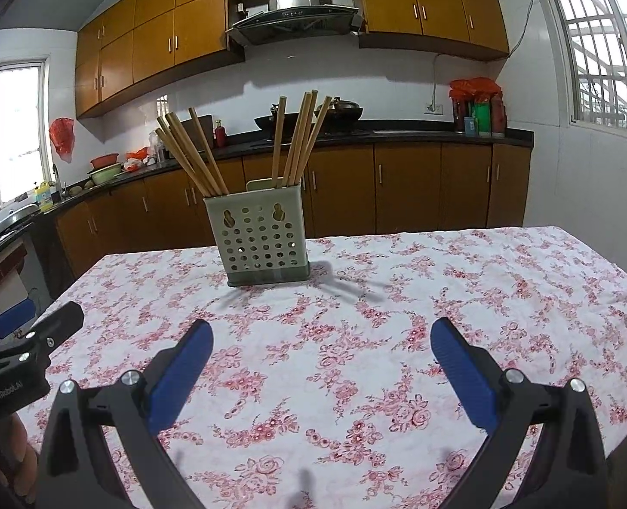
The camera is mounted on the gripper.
Tell me the distance between point [130, 173] and point [429, 394]. Give it in centimeters. Leave out the unit.
Answer: 230.7
Tell me the distance between the camera and point [130, 173]. Give it in centimeters. Leave out the unit.
Answer: 168.3
Which is further into the scene, point [136, 356] or point [249, 114]?
Answer: point [249, 114]
